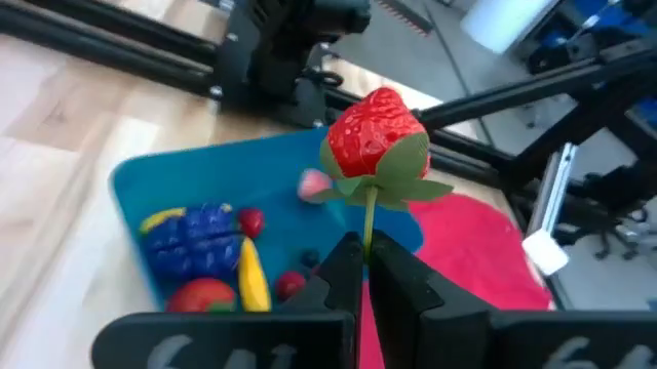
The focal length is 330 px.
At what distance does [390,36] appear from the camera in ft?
9.676

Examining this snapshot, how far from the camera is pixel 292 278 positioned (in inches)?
9.53

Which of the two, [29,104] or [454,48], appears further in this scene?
[454,48]

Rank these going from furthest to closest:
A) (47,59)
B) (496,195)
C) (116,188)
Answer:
(496,195), (47,59), (116,188)

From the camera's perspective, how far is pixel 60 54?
289 mm

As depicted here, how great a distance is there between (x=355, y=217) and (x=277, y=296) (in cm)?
9.6

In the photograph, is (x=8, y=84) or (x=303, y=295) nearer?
(x=303, y=295)

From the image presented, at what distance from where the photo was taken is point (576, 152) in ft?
1.404

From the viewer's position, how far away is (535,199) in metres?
0.454

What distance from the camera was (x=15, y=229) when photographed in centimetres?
19.9

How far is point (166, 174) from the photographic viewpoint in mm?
200

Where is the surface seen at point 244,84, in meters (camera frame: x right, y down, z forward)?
(-0.088, -0.104, 0.336)

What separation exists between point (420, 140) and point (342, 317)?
0.076 meters

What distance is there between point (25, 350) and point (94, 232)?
0.236 feet

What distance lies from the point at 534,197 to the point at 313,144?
349 mm

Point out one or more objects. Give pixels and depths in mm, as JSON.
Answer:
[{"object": "tub", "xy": [205, 179], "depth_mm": 223}, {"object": "red toy strawberry", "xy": [375, 138], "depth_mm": 101}]

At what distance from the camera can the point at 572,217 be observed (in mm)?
539

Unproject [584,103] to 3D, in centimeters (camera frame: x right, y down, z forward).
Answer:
(30.1, -10.1, 39.2)
